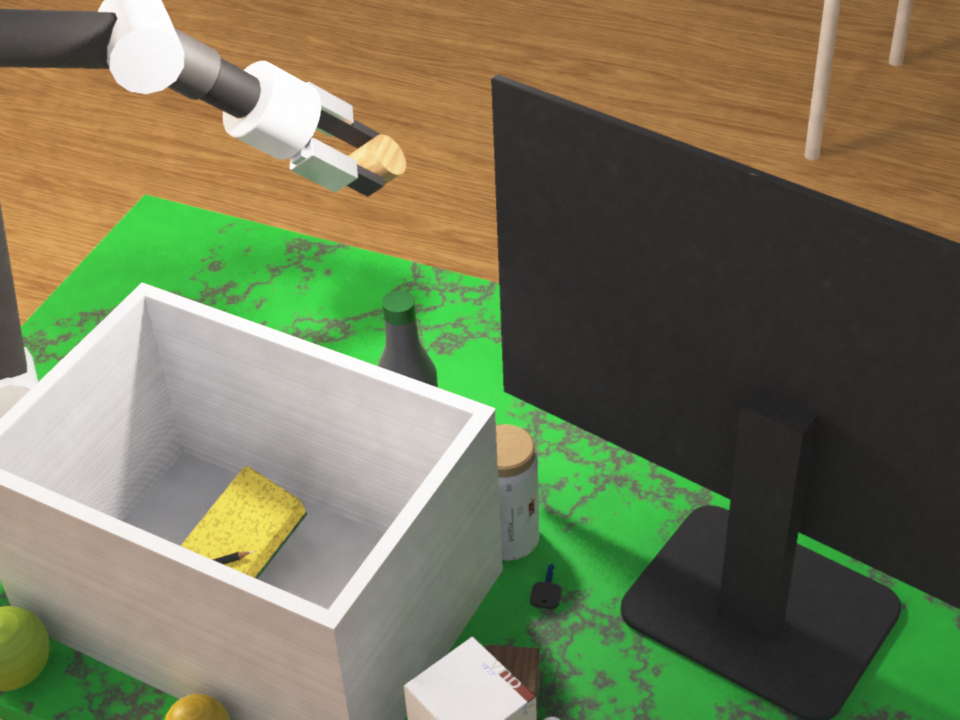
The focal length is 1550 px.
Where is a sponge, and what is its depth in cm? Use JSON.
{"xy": [247, 523], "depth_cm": 143.9}
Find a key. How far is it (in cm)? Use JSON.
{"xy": [546, 592], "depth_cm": 145.4}
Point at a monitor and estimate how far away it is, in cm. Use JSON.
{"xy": [739, 383], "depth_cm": 126.2}
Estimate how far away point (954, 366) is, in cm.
111.4
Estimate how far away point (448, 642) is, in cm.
140.6
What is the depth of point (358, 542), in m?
1.508
